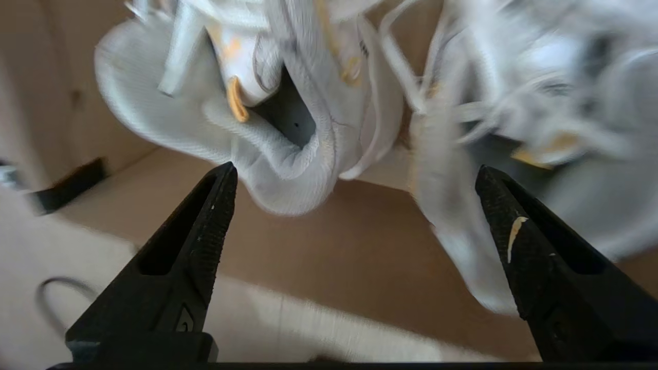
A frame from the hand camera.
The surface at (247, 349) appears at a camera distance of 18.4in.
The distance from the camera to the surface at (32, 41) is 7.1in.
A straight line from the surface at (74, 246) to the surface at (49, 38) would be 15.1in long.
The camera sees the surface at (20, 222) at a depth of 18.4in.
In this image, the depth of the surface at (74, 246) is roughly 18.3in.
Of the surface at (352, 349) and the surface at (49, 38), the one in front from the camera's view is the surface at (49, 38).
Along the camera's viewing axis, the surface at (72, 26) is 7.8in out.
